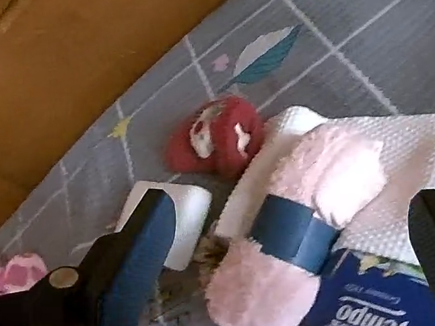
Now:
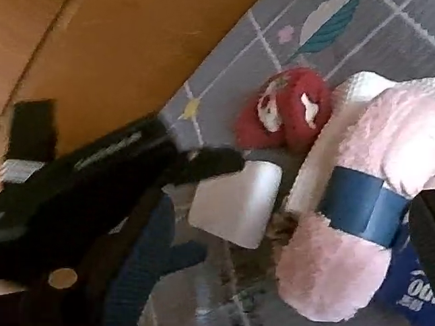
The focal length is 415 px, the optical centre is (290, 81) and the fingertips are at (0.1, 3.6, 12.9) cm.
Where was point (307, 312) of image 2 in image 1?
out of view
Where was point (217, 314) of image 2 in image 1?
out of view
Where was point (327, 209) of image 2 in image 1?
[259, 235]
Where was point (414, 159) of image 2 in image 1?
[344, 192]
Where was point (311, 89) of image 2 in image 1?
[244, 119]
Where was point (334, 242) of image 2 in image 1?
[265, 267]
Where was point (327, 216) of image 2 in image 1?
[259, 242]
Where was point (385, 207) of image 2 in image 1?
[315, 236]
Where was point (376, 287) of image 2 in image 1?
[304, 312]
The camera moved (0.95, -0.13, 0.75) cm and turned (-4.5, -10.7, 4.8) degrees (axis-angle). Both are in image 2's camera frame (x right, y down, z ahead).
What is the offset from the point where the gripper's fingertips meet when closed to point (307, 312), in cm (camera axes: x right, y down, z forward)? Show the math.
Match in image 1: out of view, so can't triangulate
Depth ≈ 17.7 cm
Right of the camera ≈ 0.8 cm
Down from the camera ≈ 11.1 cm
Offset = (right, down, depth) − fingertips = (0.8, 11.1, 17.7) − (0.1, 3.6, 12.9) = (0.7, 7.5, 4.8) cm
Would closing now pinch that exact spot? no
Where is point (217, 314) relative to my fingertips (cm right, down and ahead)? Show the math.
Match in image 1: out of view, so can't triangulate
Depth ≈ 26.1 cm
Right of the camera ≈ -5.3 cm
Down from the camera ≈ 16.7 cm
Offset = (right, down, depth) − fingertips = (-5.3, 16.7, 26.1) − (0.1, 3.6, 12.9) = (-5.4, 13.1, 13.2) cm
Would closing now pinch that exact spot? no
